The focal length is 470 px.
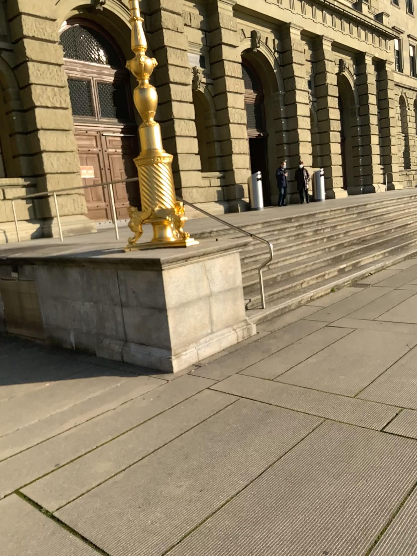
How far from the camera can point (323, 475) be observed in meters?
2.53

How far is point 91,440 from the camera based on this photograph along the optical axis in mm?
3232

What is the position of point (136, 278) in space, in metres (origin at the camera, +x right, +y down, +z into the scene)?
(-0.72, 0.06, 4.75)

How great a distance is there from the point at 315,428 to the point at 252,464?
22.6 inches

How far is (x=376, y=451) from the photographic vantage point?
2701 mm

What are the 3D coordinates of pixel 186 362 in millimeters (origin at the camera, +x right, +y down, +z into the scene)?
(-214, 934, 4793)

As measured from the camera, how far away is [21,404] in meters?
3.94

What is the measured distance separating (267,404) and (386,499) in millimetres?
1328

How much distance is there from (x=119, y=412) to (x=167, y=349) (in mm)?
1071

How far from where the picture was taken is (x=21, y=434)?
11.2 feet

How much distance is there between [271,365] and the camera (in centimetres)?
435

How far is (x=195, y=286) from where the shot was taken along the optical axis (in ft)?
16.1

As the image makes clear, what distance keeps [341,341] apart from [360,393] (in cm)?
124

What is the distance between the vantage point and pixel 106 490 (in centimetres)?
262

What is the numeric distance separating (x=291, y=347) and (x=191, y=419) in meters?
1.69

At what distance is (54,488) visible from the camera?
2.69 m

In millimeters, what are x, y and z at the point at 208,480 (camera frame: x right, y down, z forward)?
(5, 1167, 2613)
